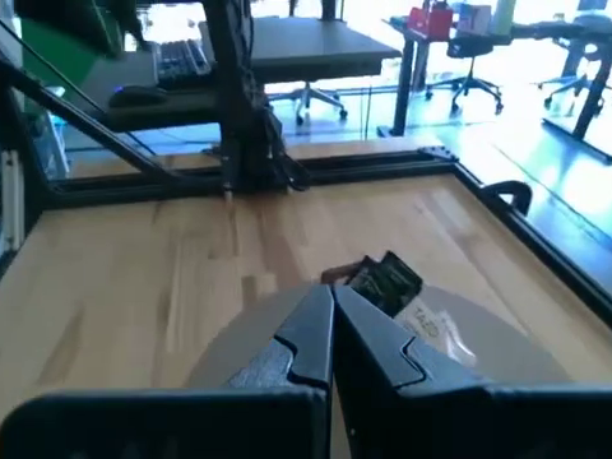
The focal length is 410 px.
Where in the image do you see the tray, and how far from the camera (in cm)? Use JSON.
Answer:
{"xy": [383, 281], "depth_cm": 43.1}

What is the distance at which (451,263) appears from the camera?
569 mm

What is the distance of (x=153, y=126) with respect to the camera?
3.002 ft

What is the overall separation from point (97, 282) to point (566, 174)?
285.8 cm

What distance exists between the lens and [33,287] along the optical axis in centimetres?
51.9

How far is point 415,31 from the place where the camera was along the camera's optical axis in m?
2.31

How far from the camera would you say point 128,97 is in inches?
35.62

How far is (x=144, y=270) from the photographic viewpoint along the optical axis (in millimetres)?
550

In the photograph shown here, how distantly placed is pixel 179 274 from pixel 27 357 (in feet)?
0.62

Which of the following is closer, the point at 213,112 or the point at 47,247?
the point at 47,247

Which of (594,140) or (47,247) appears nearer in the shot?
(47,247)

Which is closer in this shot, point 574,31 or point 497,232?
point 497,232

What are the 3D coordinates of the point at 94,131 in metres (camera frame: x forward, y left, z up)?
(0.617, 0.320, 0.148)

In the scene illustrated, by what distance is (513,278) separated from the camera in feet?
1.79

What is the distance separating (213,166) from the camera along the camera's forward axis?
761 millimetres

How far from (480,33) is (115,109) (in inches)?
81.82

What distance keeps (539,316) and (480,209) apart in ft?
0.79

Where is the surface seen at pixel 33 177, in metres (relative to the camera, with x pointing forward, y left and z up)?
(0.645, 0.435, 0.082)
